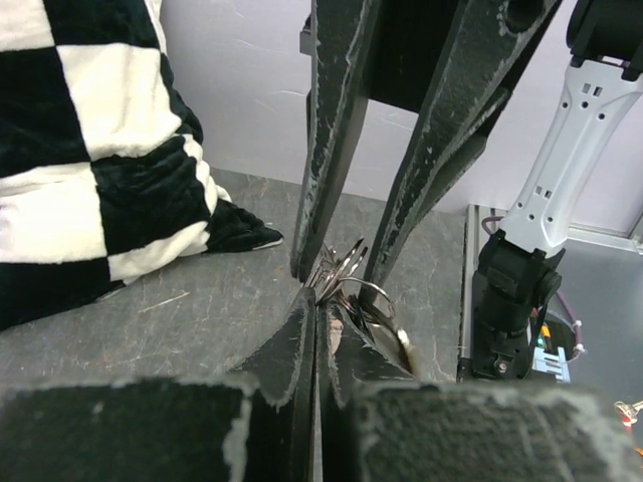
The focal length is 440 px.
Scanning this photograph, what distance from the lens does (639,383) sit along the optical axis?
51.8 centimetres

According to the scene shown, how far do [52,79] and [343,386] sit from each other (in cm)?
58.6

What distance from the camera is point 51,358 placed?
50.4cm

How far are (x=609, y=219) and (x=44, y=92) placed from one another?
89.3 cm

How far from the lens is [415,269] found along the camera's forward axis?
672 mm

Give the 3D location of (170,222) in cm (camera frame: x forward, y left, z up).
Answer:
(58.5, 20.3, 2.5)

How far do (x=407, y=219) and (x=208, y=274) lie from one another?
1.827 ft

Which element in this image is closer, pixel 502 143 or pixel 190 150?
pixel 190 150

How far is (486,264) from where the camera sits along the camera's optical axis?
50.9cm

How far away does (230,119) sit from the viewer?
868 mm

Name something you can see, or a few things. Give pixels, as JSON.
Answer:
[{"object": "keyring", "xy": [350, 269]}]

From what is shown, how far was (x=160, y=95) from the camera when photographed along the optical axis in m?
0.61

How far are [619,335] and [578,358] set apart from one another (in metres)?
0.09

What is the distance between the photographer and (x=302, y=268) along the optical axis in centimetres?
12.4

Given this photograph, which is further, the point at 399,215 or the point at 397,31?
the point at 397,31

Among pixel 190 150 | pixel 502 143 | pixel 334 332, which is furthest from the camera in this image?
pixel 502 143

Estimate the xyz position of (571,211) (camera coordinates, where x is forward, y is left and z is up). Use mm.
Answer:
(450, -260, 31)

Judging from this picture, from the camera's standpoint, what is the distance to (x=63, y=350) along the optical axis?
51.4 cm
